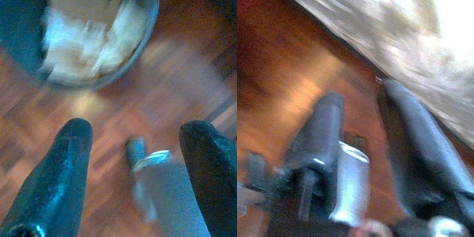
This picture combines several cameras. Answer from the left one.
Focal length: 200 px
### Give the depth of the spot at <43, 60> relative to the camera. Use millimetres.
442

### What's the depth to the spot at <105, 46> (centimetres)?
44.2

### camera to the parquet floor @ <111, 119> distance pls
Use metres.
0.619

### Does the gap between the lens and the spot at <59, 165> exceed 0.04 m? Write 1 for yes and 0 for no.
1

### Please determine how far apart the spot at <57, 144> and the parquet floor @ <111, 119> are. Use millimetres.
549

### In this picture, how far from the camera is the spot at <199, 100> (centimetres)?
61.5

